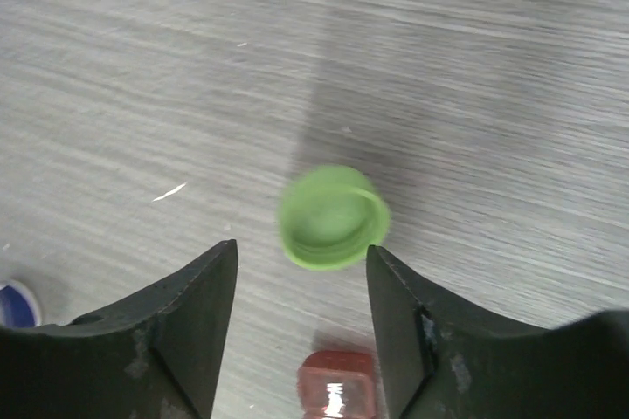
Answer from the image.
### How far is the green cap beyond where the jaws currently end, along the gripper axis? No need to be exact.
~2 centimetres.

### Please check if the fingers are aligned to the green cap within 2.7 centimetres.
Yes.

